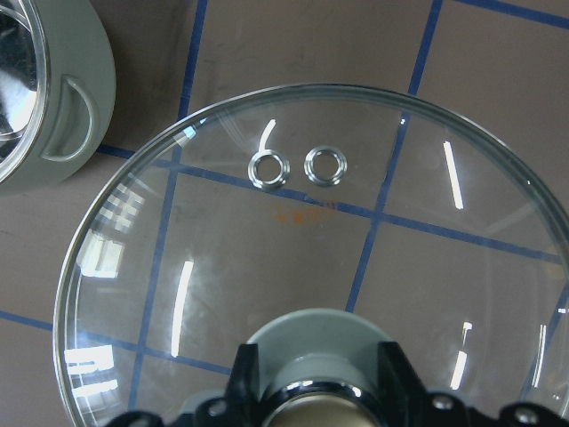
<question>Tell me how far into the scene the surface at column 148, row 32 sits, measured from the camera. Answer in a sentence.</question>
<answer>It's about 440 mm away.</answer>
<question>which is deeper the surface at column 316, row 388 or the surface at column 271, row 82
Answer in a sentence.</question>
<answer>My answer is the surface at column 271, row 82.</answer>
<question>Where along the depth axis is the surface at column 291, row 268, counting from the camera? Tell me briefly.</question>
<answer>442 mm, roughly.</answer>
<question>How far does the camera sit from the surface at column 540, row 108? Tell me briefly.</question>
<answer>Somewhere near 436 mm.</answer>
<question>In this picture, how far from the camera is the surface at column 157, row 72? Tell me briefly.</question>
<answer>Roughly 448 mm.</answer>
<question>Estimate the distance between the camera and the surface at column 484, row 235. Tell me briefly.</question>
<answer>Around 424 mm.</answer>
